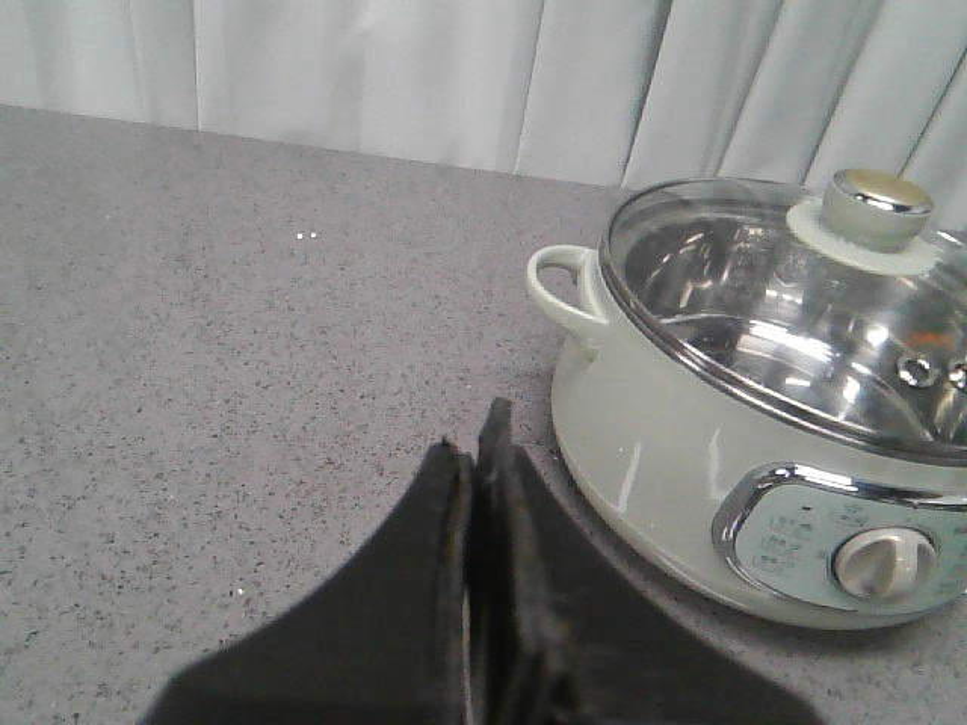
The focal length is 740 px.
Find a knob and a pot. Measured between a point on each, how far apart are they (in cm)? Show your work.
Knob: at (881, 565), depth: about 30.7 cm
Pot: at (760, 385), depth: about 29.9 cm
Offset in the image plane: about 9.1 cm
Depth offset = 30.7 - 29.9 = 0.8 cm
Straight-line distance = sqrt(offset in the image plane^2 + depth offset^2) = sqrt(9.1^2 + 0.8^2) = 9.1 cm
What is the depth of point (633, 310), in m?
0.342
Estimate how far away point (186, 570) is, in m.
0.357
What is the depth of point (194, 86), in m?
0.720
